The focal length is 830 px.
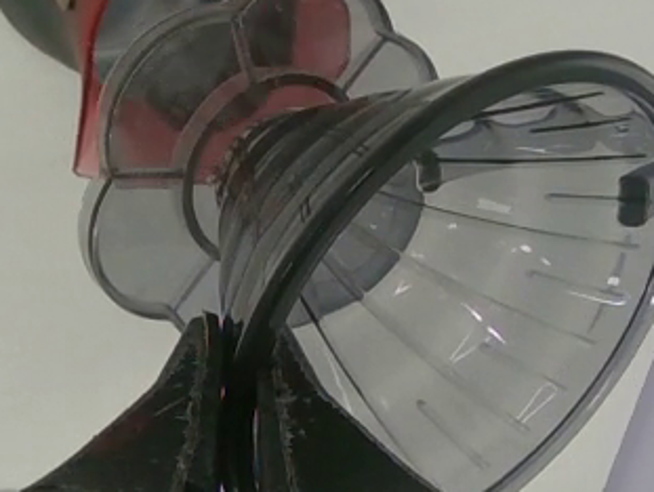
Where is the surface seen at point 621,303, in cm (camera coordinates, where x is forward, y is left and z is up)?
(19.8, -6.9, -1.3)

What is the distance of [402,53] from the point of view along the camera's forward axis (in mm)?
198

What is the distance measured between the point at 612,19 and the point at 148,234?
34.8 centimetres

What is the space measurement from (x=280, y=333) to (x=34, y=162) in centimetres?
24.4

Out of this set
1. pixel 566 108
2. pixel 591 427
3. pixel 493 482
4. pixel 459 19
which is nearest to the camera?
pixel 566 108

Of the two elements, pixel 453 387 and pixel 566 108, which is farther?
pixel 453 387

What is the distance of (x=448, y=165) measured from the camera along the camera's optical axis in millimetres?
190

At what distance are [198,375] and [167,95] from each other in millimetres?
88

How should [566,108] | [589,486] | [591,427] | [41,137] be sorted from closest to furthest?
1. [566,108]
2. [41,137]
3. [591,427]
4. [589,486]

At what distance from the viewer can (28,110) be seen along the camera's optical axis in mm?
323

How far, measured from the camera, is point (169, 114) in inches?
7.16

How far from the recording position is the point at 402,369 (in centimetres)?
20.0

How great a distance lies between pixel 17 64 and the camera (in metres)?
0.311

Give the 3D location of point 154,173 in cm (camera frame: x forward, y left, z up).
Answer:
(18.2, 3.9, 1.6)

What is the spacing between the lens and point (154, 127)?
0.181 m

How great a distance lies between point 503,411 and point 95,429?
285mm

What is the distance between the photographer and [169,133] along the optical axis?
18.2 centimetres

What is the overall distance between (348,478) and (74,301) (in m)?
0.323

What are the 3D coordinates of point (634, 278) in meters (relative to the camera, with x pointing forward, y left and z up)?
(0.196, -0.071, -0.007)

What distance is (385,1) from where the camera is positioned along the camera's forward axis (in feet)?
1.234

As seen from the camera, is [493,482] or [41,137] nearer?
[493,482]

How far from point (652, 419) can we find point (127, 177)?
23.50 inches
